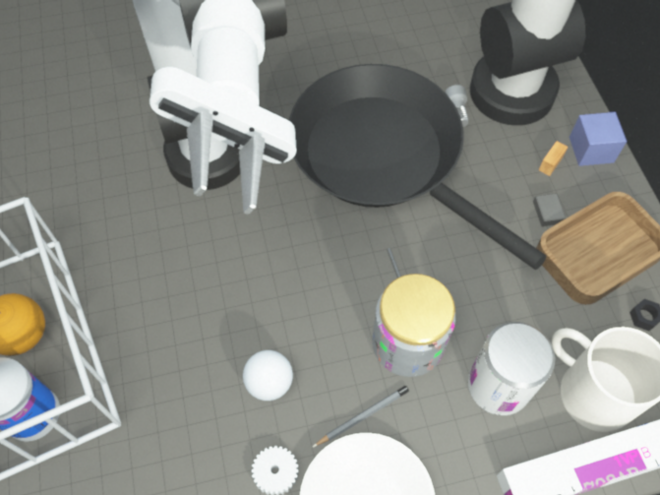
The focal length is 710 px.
For the log: distance between the pan at (388, 144) and the block at (553, 158), in inches? Format: JSON

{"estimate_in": 8.9}

How far back from the lens is point (435, 171), in inches? Format: JSON

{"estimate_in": 38.4}

Quick one: depth of point (541, 50), in inches? Format: JSON

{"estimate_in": 35.7}

Depth to the can at (510, 368), please. Report lengths in inches. Format: JSON

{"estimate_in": 28.7}

what depth is point (651, 240) at
Report lengths in inches. Format: JSON

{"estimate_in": 36.4}

nearer the camera? the box at (599, 462) or the pan at (388, 144)
Format: JSON

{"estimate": "box"}

What's the distance to the block at (553, 158) from the camera position, in inches? Format: JSON

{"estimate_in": 37.8}

